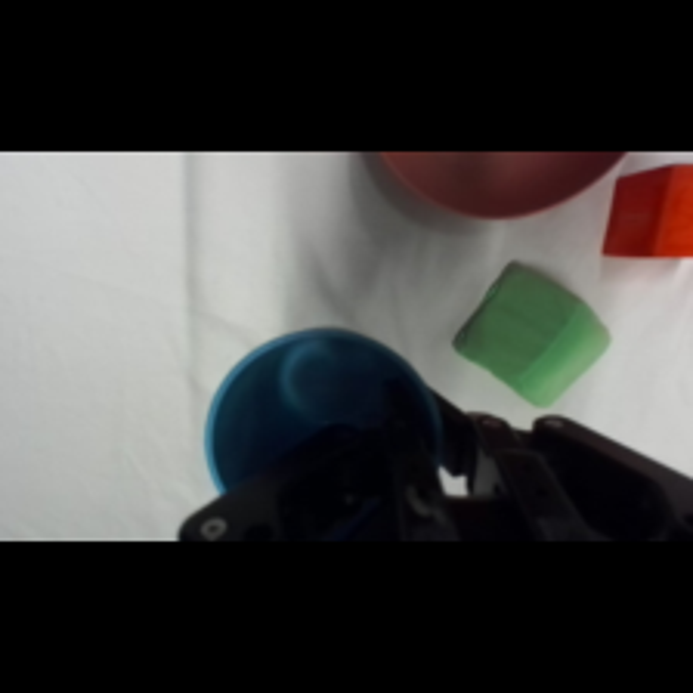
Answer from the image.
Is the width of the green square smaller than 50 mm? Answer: No.
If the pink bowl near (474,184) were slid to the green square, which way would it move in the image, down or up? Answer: Down.
